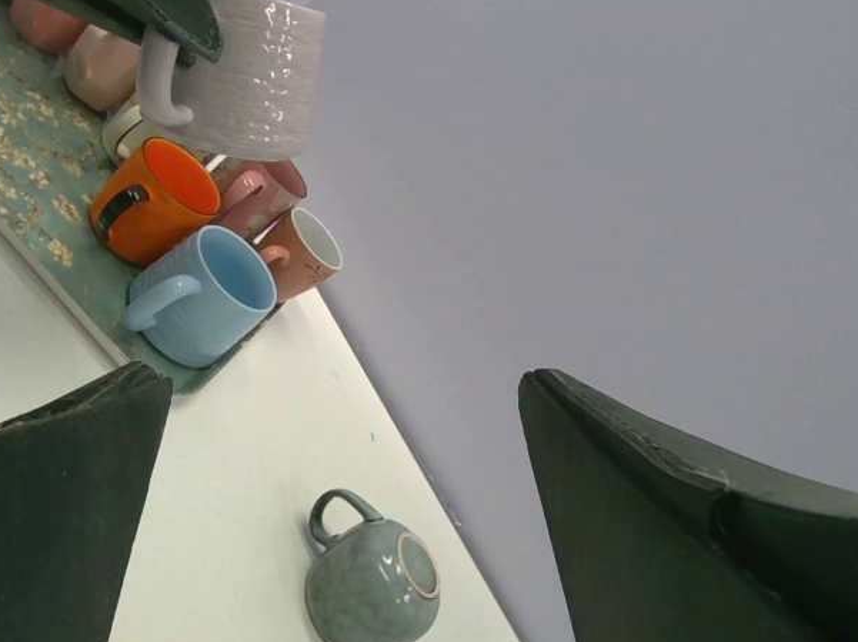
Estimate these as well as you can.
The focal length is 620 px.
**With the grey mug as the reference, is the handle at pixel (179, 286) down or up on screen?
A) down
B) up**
B

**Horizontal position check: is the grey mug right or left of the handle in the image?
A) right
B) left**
A

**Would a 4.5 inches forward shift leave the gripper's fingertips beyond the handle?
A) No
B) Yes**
A

